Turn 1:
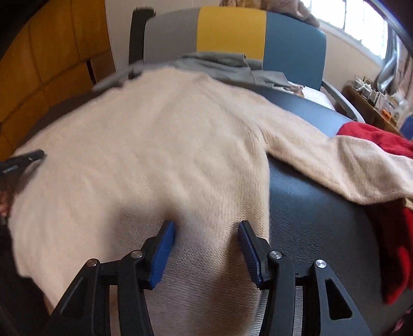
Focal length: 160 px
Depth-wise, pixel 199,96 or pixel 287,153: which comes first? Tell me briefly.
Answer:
Pixel 287,153 is the nearer one.
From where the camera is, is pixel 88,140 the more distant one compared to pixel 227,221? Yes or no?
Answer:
yes
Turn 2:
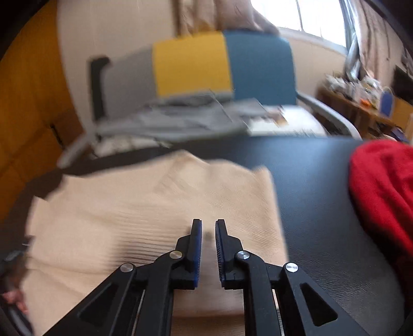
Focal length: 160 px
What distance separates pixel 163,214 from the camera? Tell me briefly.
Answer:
Looks like 0.167 meters.
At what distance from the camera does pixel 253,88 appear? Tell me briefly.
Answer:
0.678 meters.
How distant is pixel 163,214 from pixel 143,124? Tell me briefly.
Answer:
Estimated: 0.563 meters.
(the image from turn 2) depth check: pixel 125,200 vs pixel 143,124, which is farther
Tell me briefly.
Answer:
That would be pixel 143,124.
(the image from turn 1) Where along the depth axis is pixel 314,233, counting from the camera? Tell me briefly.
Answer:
The camera is 0.130 meters from pixel 314,233.
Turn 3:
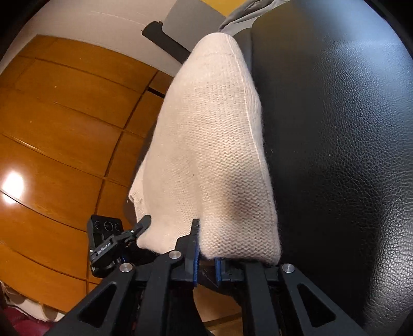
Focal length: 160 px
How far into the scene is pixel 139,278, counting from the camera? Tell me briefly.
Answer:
Roughly 0.063 meters.
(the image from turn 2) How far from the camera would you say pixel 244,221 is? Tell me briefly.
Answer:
The depth is 0.155 meters.
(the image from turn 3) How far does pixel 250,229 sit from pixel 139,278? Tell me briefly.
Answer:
My estimate is 0.064 meters.
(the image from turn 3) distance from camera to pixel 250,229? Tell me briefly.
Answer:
It's roughly 0.082 meters from the lens.
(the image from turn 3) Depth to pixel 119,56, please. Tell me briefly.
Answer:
That's 1.000 meters.
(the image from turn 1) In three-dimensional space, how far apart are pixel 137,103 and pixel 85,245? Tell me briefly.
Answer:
Best guess: 0.275 meters.
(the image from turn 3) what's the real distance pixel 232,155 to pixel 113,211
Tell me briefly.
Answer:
I'd say 1.092 meters.
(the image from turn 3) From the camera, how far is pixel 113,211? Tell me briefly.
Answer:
Approximately 0.952 meters.
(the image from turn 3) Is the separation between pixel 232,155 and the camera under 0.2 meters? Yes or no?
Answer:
yes
